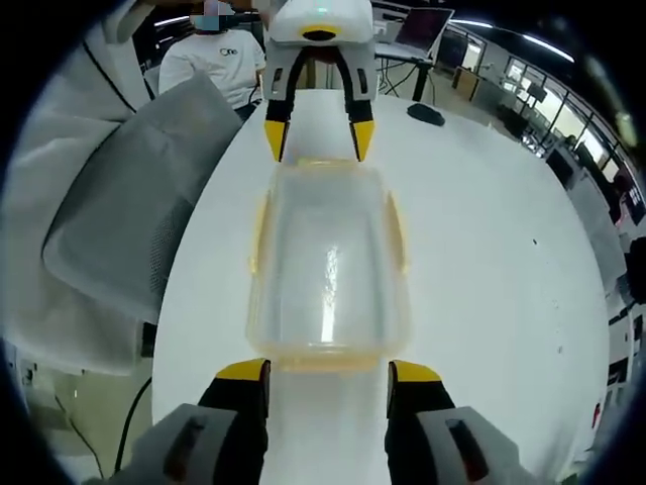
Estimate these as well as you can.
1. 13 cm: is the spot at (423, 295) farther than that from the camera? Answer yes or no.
yes
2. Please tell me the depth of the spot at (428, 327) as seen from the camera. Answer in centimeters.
20.0
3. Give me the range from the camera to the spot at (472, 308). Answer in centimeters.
20.9
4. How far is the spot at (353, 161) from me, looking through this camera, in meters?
0.313
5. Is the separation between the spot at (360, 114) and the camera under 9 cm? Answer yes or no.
no
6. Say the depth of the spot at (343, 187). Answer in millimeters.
285
